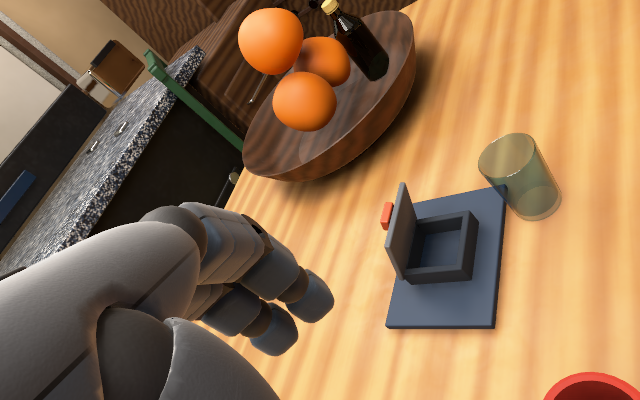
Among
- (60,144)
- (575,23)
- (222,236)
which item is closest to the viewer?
(222,236)

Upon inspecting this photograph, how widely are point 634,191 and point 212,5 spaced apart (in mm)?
2076

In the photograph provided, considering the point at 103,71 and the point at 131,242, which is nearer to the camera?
the point at 131,242

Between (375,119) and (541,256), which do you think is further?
(375,119)

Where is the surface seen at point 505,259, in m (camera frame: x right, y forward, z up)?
(0.201, 0.507, -0.064)

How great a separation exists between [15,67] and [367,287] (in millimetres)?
2339

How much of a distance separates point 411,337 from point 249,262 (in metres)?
0.423

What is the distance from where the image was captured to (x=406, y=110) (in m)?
0.807

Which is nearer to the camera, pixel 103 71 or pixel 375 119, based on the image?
pixel 375 119

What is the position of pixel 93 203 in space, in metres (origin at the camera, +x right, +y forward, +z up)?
(-0.667, 1.379, -0.010)

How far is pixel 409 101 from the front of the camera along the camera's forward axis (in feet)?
2.684

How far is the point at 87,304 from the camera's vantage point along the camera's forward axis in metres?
0.067

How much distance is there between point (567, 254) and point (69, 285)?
48.8cm

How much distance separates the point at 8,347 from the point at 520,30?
0.812 metres

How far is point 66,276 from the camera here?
7.0 centimetres

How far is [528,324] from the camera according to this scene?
44.8 centimetres

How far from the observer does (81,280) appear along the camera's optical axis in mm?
71

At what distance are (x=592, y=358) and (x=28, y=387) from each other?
447 mm

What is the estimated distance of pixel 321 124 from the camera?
0.808 meters

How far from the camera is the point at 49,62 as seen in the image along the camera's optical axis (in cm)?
244.0

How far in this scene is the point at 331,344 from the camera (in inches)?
23.57

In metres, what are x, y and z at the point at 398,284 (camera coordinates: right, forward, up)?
(0.096, 0.571, -0.103)

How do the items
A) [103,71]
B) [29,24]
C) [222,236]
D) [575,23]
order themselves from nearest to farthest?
[222,236] → [575,23] → [103,71] → [29,24]
